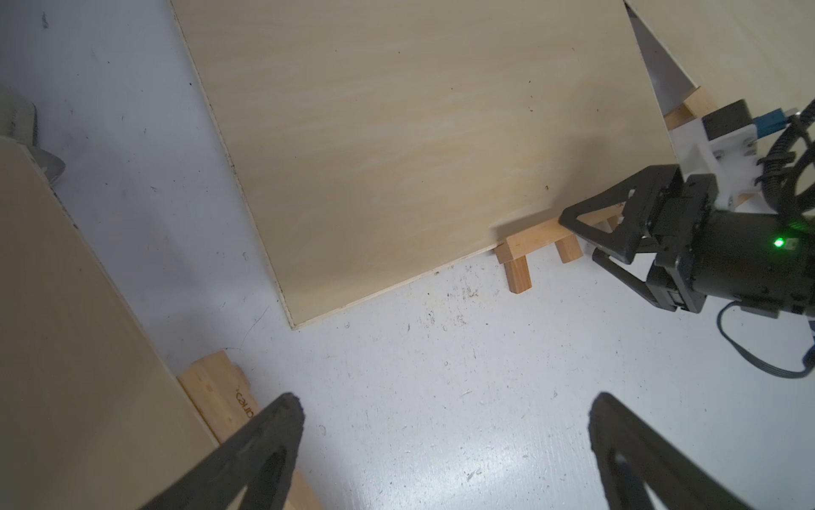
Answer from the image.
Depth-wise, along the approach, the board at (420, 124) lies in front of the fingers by 21.3 centimeters.
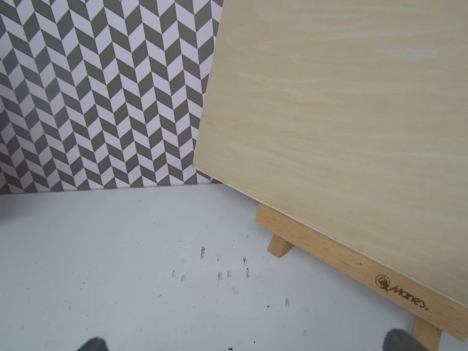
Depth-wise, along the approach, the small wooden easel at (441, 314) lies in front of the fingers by 8.4 centimeters.
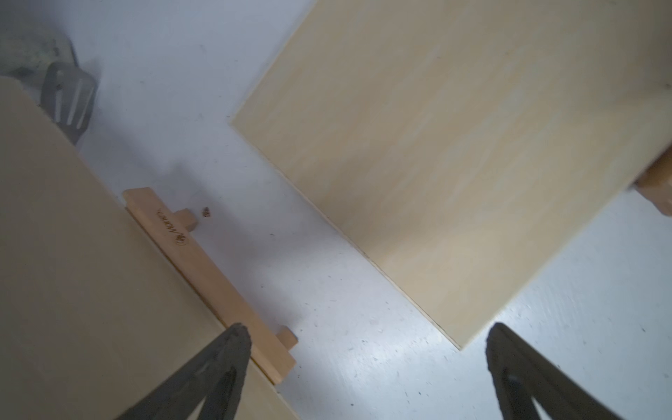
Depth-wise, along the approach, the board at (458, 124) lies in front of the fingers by 18.9 centimeters.
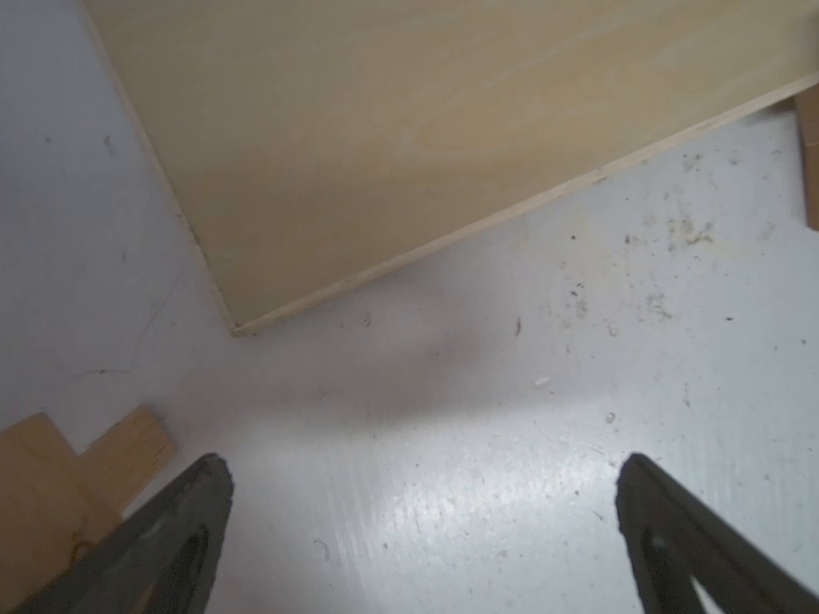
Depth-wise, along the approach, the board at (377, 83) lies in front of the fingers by 7.8 centimeters.
